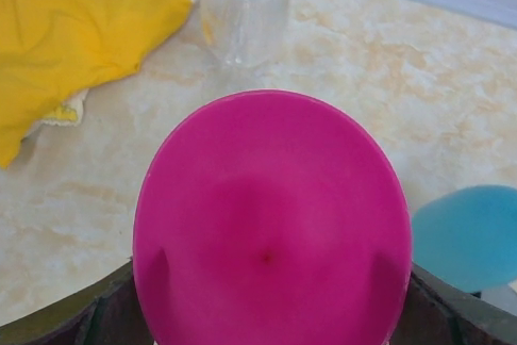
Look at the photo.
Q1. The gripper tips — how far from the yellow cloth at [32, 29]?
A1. 38 cm

